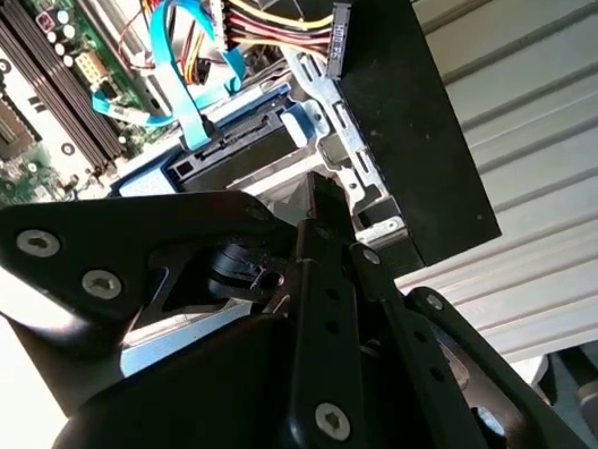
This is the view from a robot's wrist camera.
Between the surface at 433,399 and the disk at 237,149, the distance is 0.157 metres.
The depth of the disk at 237,149 is 0.210 metres.
Looking through the camera, the surface at 343,219 is about 0.142 metres away.
The surface at 28,22 and the surface at 583,58 sit about 0.394 metres from each other.
The camera is separated from the surface at 583,58 by 0.322 metres.
